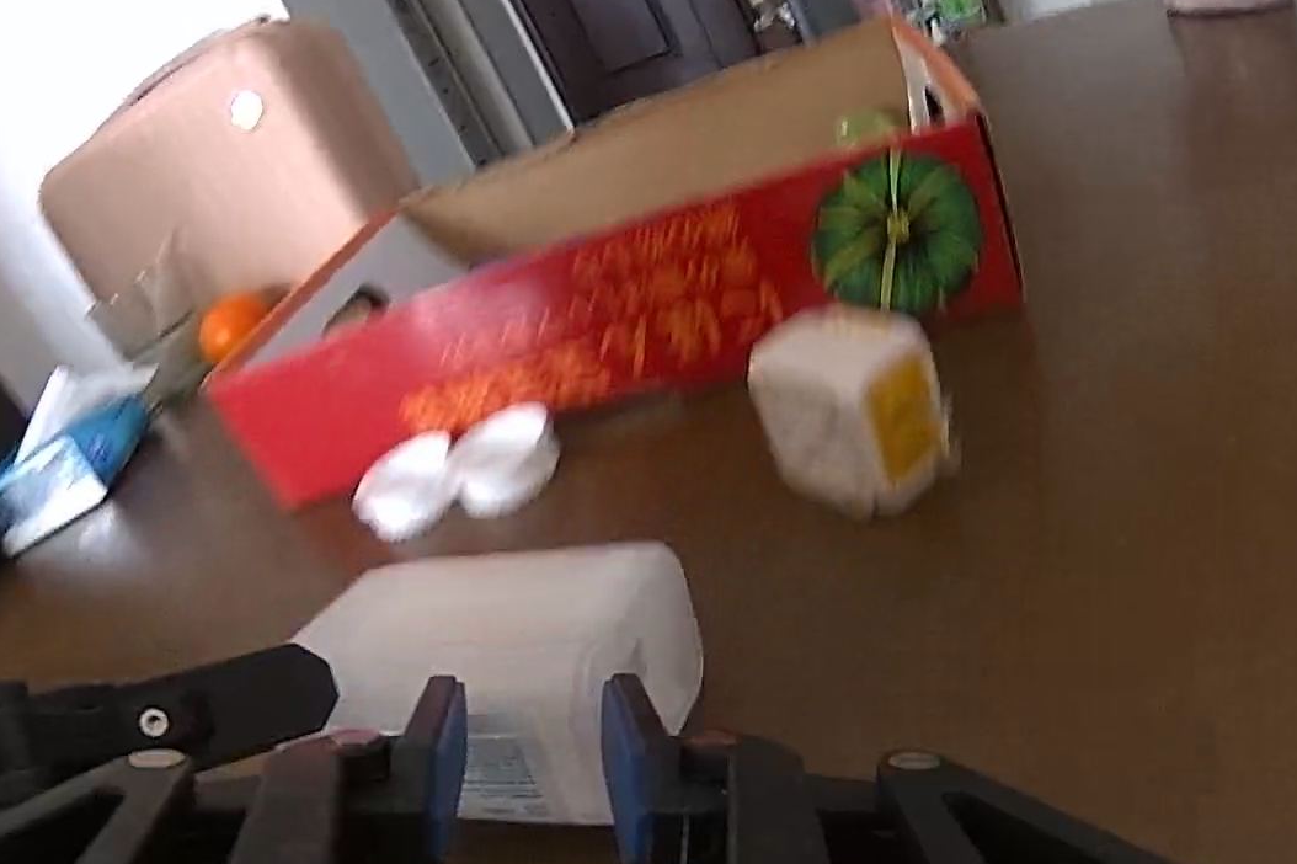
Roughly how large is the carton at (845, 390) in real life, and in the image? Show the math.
Actual size ≈ 5.7 cm
Opposite edges: (822, 310), (882, 515)
Size in pixels = √((882 − 822)² + (515 − 310)²) = 214 px
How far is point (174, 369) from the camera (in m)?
0.708
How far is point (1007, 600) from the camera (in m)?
0.185
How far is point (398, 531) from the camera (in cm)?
34.3
